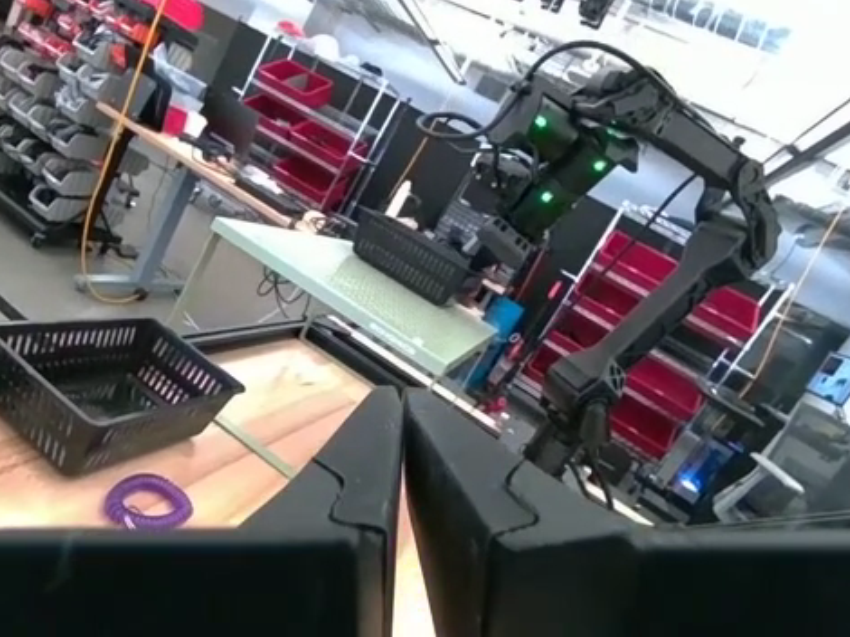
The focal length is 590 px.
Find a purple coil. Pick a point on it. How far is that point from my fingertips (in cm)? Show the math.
Where the fingertips would meet: pixel (404, 419), depth ≈ 11.0 cm
Purple coil: pixel (154, 484), depth ≈ 38.4 cm
Ahead = object depth - fingertip depth = 38.4 - 11.0 = 27.4 cm
Right of the fingertips ≈ -13.9 cm
Down from the fingertips ≈ 9.1 cm
Total distance = √(ahead² + right² + down²) = √(27.4² + (-13.9)² + 9.1²) = 32.0 cm
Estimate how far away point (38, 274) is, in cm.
257.6
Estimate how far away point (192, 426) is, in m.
0.440
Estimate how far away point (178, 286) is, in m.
3.171
